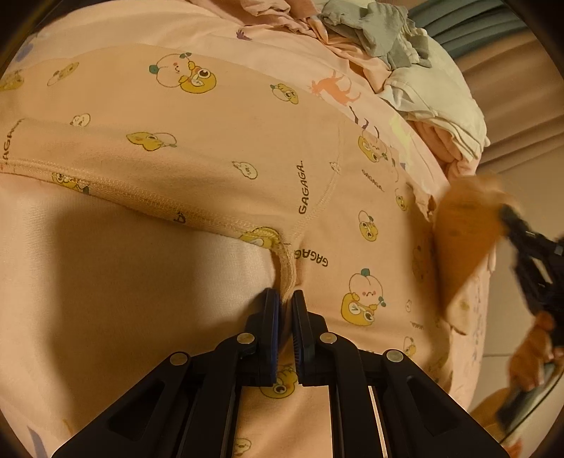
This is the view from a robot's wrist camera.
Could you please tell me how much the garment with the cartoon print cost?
Sorry, the photo can't tell.
hey which is further back, the surface at (219,164) or the surface at (329,288)
surface at (329,288)
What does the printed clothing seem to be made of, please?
It seems to be made of a soft, stretchy knit fabric, possibly cotton.
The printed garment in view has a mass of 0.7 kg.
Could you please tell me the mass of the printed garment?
It is 0.7 kg.
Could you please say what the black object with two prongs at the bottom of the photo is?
It appears to be a robotic gripper holding the fabric between its two jaws.
is the surface at (292,144) more distant from the lens than the duck-print garment at (219,148)
Answer yes or no.
Yes.
